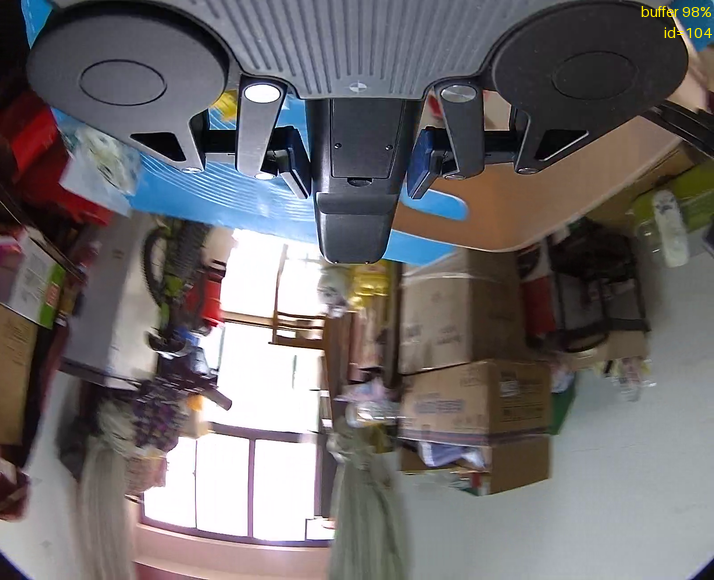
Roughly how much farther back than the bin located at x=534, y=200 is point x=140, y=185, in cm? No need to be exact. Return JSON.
{"estimate_cm": 13}

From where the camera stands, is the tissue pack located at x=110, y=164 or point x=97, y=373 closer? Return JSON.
{"estimate": "tissue pack located at x=110, y=164"}

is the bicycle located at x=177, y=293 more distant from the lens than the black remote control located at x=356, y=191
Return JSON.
{"estimate": true}

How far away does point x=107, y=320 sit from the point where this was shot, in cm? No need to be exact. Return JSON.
{"estimate_cm": 108}

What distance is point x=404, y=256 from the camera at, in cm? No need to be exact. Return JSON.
{"estimate_cm": 65}

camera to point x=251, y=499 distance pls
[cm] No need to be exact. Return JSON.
{"estimate_cm": 241}

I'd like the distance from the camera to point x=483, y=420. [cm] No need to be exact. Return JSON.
{"estimate_cm": 74}

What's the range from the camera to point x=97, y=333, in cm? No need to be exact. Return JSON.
{"estimate_cm": 104}

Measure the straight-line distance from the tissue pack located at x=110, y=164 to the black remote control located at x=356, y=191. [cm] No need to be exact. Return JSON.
{"estimate_cm": 38}

